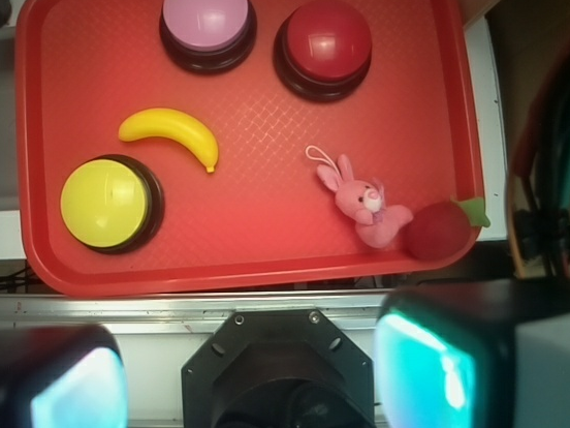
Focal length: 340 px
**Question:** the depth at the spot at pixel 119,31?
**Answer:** About 29.1 cm

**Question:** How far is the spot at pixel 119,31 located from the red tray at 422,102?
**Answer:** About 28.4 cm

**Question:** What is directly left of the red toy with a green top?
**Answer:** a pink plush bunny

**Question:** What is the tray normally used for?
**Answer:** carrying or serving food

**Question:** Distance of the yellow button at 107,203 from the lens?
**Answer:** About 25.0 cm

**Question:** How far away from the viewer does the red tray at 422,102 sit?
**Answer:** About 31.9 cm

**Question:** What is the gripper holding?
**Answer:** nothing

